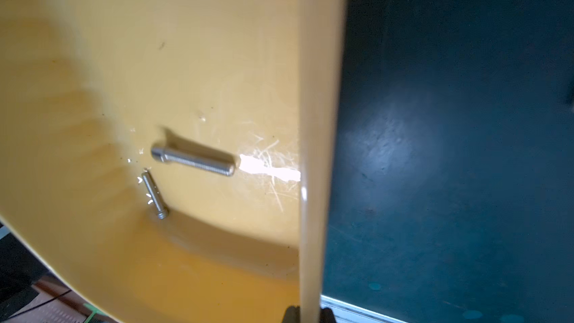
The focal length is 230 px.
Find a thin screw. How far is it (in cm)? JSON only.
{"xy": [163, 212], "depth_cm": 18.0}
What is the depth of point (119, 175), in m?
0.158
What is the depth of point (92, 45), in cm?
11.9
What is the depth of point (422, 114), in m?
0.109
